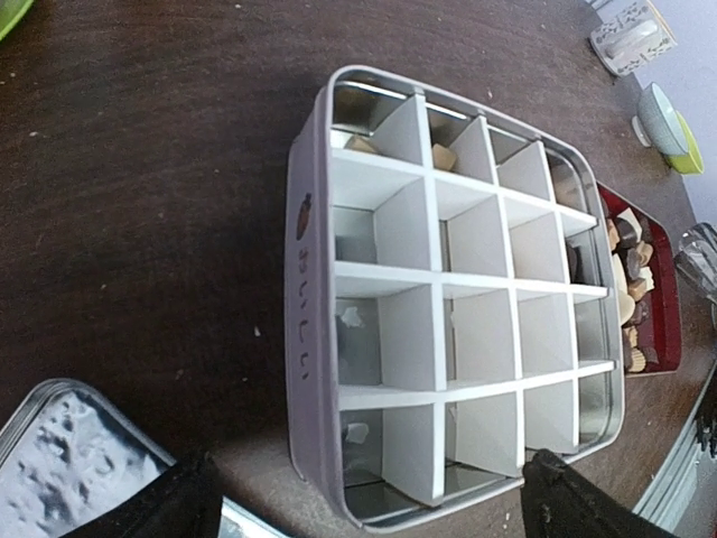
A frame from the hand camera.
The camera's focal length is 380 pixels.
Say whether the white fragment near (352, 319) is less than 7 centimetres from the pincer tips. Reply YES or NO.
NO.
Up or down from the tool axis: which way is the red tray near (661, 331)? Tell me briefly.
Move down.
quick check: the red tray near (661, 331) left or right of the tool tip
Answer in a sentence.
To line up with the red tray near (661, 331), the gripper must shift right.
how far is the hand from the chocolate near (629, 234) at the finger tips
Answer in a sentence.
Measured from the fingertips, the chocolate near (629, 234) is 30.9 centimetres away.
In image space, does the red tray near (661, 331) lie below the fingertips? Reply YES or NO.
NO.
